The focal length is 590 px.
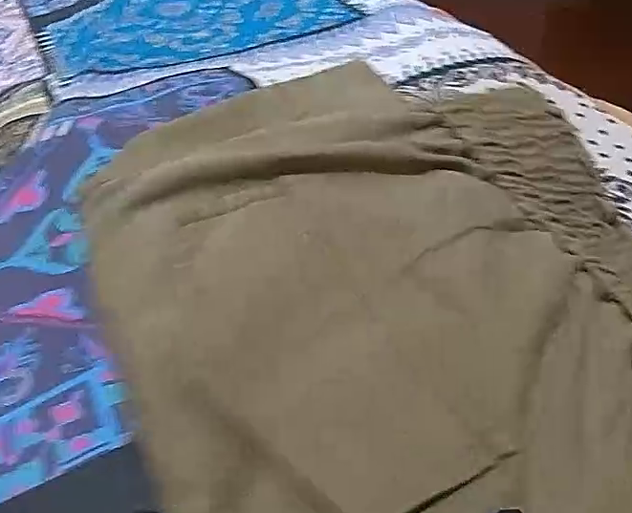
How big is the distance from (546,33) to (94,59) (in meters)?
1.655

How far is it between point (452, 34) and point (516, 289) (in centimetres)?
34.3

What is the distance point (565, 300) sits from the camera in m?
0.163

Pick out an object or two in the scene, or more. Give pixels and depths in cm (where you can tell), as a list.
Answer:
- olive pants (342,349): 15.2 cm
- bed (20,291): 23.6 cm
- gathered waistband (527,177)

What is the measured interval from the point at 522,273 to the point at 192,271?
99 millimetres

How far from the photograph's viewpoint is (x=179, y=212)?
19.6 centimetres

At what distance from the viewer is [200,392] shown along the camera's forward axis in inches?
5.78

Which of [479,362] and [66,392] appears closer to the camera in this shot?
[479,362]

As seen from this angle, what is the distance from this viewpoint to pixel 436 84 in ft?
1.298

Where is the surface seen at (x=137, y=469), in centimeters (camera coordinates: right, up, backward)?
(-5.2, -5.9, -15.3)

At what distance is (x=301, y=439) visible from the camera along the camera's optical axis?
13.4 centimetres

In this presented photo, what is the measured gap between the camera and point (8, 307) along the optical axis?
0.230 metres

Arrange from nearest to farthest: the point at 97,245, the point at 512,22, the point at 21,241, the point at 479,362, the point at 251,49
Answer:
1. the point at 479,362
2. the point at 97,245
3. the point at 21,241
4. the point at 251,49
5. the point at 512,22

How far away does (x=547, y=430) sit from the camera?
13.4 centimetres

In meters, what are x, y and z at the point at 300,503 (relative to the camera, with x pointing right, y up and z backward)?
(-0.004, -0.056, -0.125)

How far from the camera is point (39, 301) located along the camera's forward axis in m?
0.230

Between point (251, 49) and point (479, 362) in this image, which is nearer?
point (479, 362)

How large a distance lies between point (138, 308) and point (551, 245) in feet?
0.428
